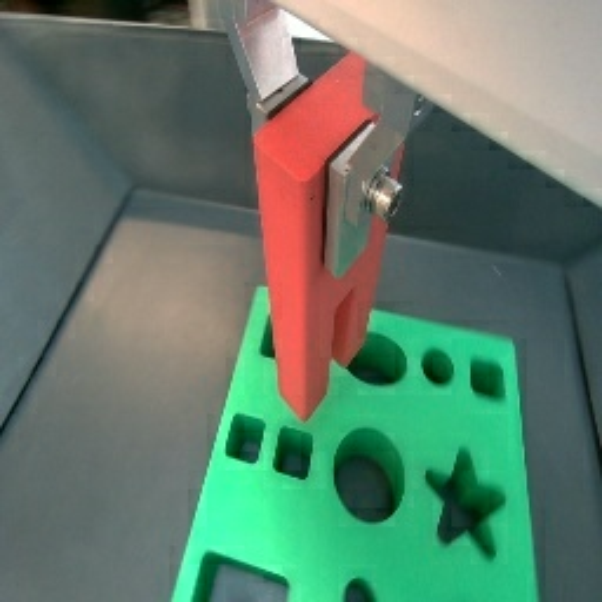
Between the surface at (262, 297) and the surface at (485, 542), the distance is 22.9 centimetres.
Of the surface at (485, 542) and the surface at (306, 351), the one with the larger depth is the surface at (485, 542).
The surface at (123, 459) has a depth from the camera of 33.4 centimetres.
